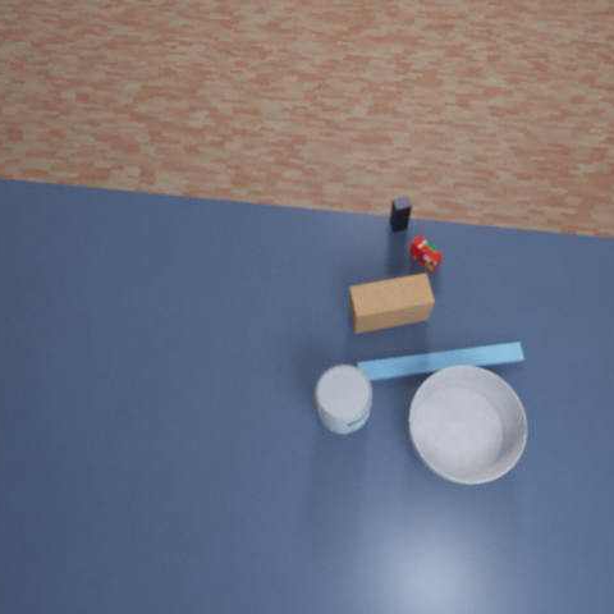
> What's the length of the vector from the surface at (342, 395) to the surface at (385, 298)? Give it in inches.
6.6
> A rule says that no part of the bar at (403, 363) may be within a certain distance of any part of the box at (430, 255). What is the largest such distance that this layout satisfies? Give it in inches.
5.4
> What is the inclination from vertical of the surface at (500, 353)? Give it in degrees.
90
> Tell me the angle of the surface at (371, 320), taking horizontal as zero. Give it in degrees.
89
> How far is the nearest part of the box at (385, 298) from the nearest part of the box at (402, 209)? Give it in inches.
4.5
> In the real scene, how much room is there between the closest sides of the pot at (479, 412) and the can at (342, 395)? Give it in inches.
2.1
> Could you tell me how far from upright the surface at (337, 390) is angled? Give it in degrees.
90
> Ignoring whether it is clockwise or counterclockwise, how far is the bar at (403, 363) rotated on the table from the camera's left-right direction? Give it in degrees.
6
